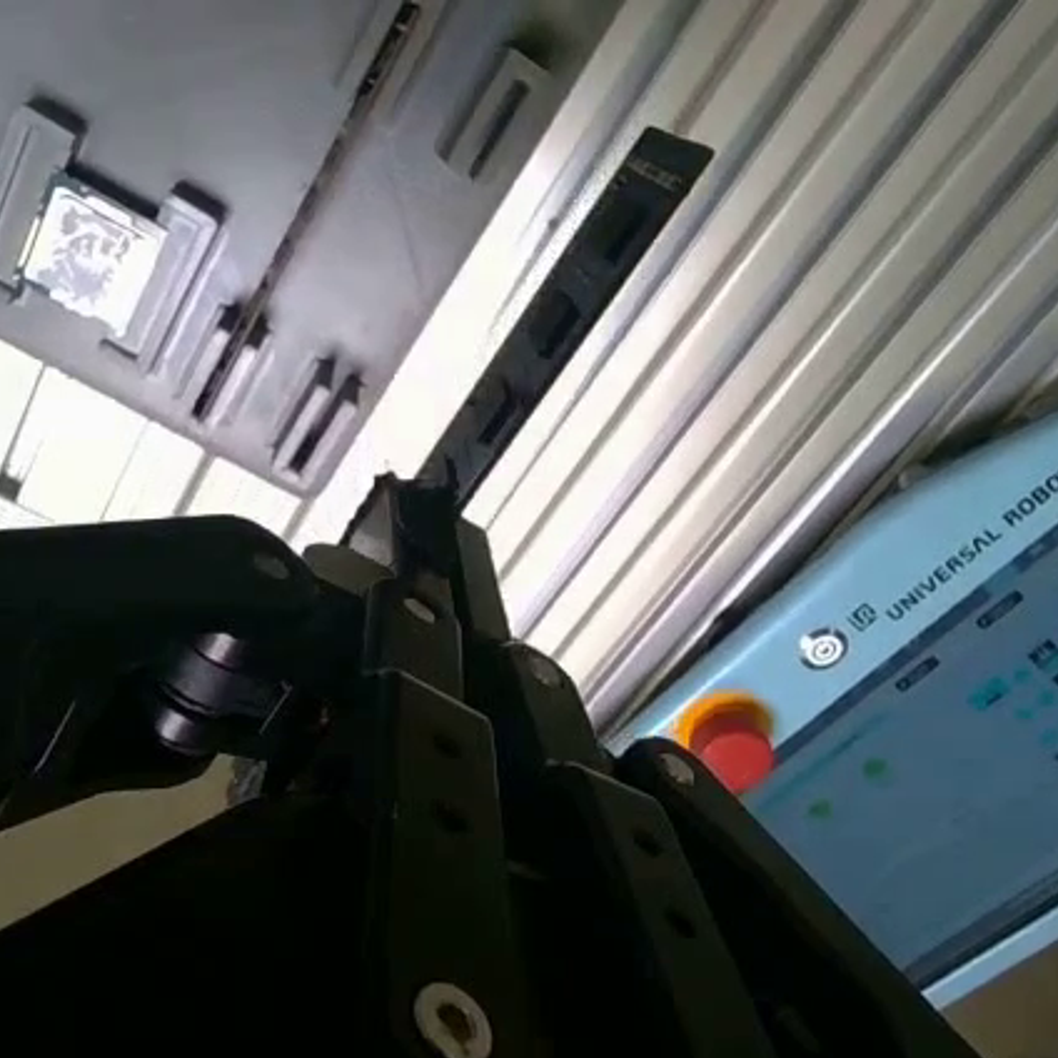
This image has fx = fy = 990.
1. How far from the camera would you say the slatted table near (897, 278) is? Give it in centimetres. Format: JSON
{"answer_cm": 32}
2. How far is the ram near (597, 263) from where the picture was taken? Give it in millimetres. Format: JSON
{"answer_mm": 147}
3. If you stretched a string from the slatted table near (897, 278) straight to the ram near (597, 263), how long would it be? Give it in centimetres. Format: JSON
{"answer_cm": 23}
